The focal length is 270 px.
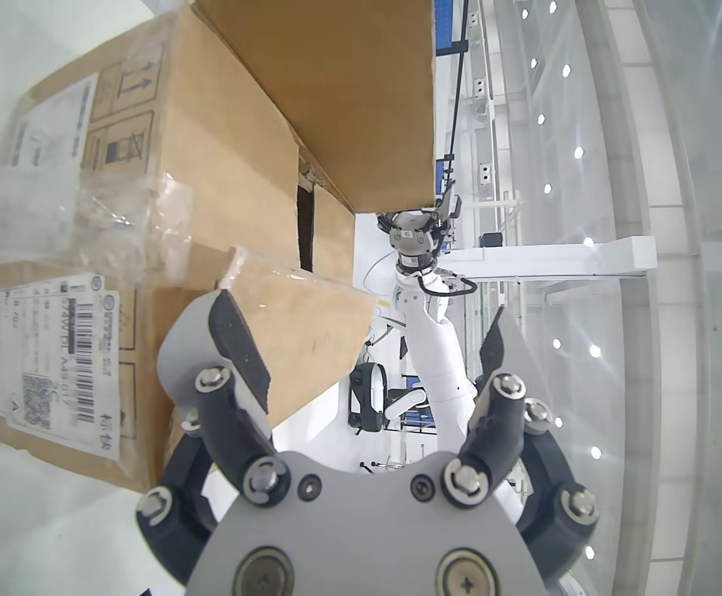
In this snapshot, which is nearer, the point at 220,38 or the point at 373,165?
the point at 220,38

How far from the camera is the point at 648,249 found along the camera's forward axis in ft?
11.647

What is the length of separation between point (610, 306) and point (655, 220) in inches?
58.38

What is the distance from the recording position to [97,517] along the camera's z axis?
0.203 meters

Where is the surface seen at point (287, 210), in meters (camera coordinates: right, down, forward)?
(-0.061, -0.068, 0.207)

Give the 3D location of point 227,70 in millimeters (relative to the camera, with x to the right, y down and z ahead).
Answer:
(-79, -128, 144)

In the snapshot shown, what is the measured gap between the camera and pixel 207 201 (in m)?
0.134

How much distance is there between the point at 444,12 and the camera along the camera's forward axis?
5.405ft

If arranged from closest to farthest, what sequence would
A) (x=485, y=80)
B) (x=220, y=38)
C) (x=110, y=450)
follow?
(x=110, y=450)
(x=220, y=38)
(x=485, y=80)

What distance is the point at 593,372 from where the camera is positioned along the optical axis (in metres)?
4.592

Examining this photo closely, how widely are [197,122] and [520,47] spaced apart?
24.945ft

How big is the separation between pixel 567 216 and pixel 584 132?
1.462 metres

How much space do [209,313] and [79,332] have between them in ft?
0.264

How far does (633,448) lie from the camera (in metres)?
3.731

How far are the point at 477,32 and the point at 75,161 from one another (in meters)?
7.101

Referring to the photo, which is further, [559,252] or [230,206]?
[559,252]

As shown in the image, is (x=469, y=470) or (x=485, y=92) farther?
(x=485, y=92)

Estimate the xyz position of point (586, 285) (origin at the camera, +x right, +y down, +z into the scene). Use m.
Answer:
(4.205, -0.228, 5.019)

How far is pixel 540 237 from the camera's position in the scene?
222.36 inches

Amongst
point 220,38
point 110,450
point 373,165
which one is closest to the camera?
point 110,450

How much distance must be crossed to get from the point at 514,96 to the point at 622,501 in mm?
7497

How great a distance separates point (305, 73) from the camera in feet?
0.529

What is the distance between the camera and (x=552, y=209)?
542.6 centimetres
